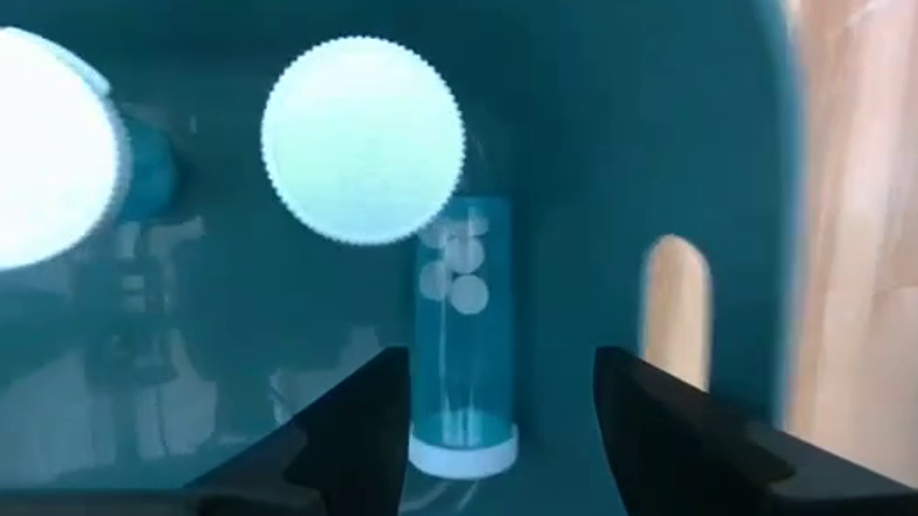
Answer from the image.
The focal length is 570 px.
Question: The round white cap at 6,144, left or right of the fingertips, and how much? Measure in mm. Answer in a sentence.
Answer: To line the gripper up with the round white cap at 6,144, it needs to move 58 mm left.

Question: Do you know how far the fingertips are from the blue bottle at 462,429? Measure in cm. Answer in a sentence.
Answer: The Euclidean distance from the gripper fingertips to the blue bottle at 462,429 is 1.8 cm.

